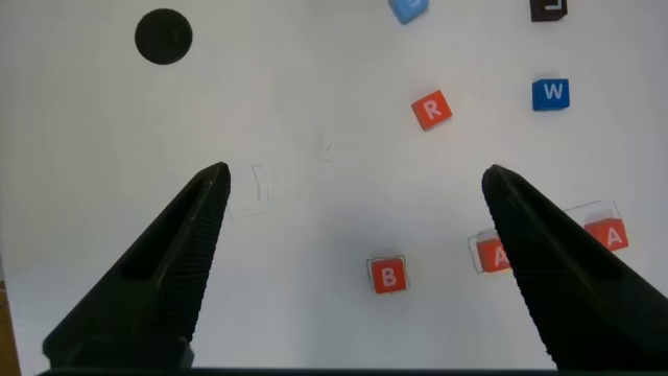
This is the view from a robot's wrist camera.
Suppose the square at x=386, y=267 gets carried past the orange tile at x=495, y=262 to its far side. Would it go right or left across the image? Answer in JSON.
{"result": "right"}

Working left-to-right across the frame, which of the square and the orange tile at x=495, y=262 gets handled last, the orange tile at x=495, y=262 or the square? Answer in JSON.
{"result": "the orange tile"}

